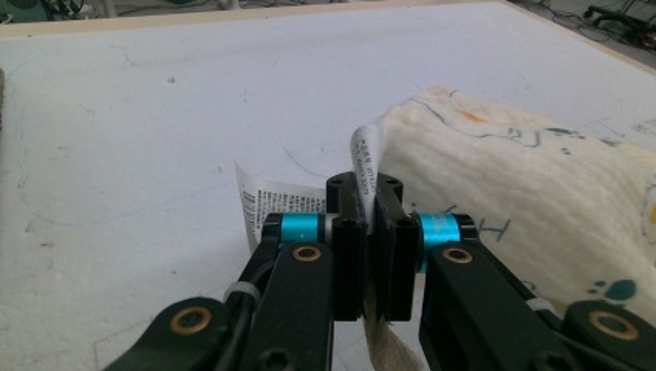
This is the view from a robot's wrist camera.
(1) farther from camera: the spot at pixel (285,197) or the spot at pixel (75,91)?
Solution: the spot at pixel (75,91)
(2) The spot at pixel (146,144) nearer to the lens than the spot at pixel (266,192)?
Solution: nope
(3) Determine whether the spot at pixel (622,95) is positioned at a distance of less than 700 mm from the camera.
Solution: yep
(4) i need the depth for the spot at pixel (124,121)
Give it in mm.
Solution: 210 mm
